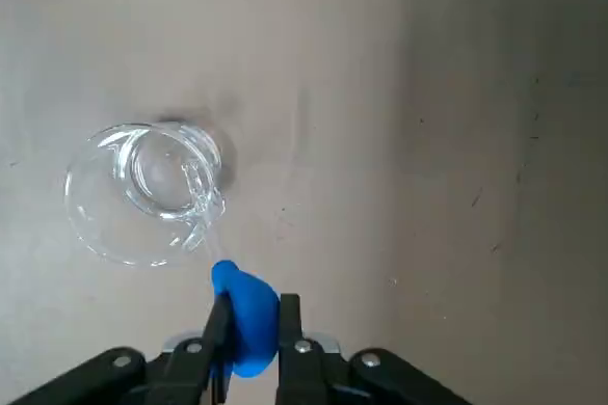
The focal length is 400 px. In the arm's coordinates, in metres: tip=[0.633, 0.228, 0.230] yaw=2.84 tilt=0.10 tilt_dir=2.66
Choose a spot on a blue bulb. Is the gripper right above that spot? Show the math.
Blue bulb: pixel (247, 321)
Going straight down, the gripper lands at: (260, 312)
Gap right in the image ≈ -0.004 m
Gap up in the image ≈ 0.006 m, after correcting for the viewing angle (in raw pixels, the point is below the landing spot)
Image right, in the arm's axes = (cos(yaw), sin(yaw)) = (cos(2.84), sin(2.84)) = (-0.955, 0.297)
Image up, in the arm's axes = (-sin(yaw), cos(yaw)) = (-0.297, -0.955)
Move = gap right × image right + gap up × image up = -0.004 × (-0.955, 0.297) + 0.006 × (-0.297, -0.955) = (0.002, -0.007) m
New position = tip + move = (0.633, 0.228) + (0.002, -0.007) = (0.635, 0.221) m
Length of the move = √(0.002² + (-0.007)²) = 0.007 m
Lined up (within 0.02 m)? 0.007 < 0.02, so yes
